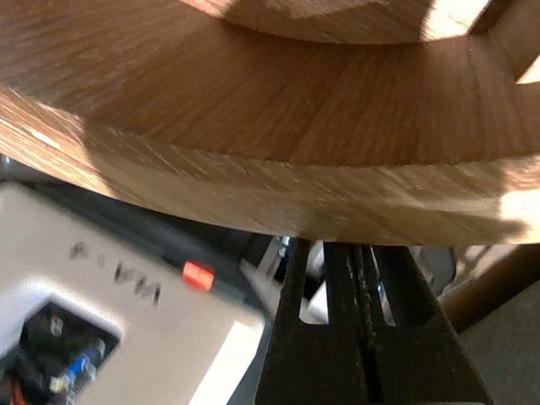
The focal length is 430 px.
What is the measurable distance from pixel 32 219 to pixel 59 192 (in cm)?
3.3

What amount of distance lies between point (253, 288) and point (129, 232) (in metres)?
0.10

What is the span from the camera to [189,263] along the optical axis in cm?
30.6

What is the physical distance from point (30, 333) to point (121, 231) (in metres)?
0.11

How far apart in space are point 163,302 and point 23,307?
0.268 feet

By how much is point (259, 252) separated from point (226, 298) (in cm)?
8.6

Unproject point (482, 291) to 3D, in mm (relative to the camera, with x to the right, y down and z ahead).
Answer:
(406, 170, 806)

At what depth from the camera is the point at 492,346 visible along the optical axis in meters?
0.65

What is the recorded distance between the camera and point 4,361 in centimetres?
34.6

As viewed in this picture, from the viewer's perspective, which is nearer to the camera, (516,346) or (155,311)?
(155,311)

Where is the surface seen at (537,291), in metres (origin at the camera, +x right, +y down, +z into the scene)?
(0.418, 0.140, 0.655)

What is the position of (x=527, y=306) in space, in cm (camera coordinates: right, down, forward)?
(40.1, 16.3, 65.4)

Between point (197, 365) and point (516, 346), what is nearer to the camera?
point (197, 365)

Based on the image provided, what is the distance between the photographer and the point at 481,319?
74.3 cm

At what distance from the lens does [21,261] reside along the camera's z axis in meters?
0.26

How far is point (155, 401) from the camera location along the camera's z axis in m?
0.22

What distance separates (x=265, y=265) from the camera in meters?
0.37

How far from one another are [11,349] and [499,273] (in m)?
0.77

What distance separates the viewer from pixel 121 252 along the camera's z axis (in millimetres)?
296

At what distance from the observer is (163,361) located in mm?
240
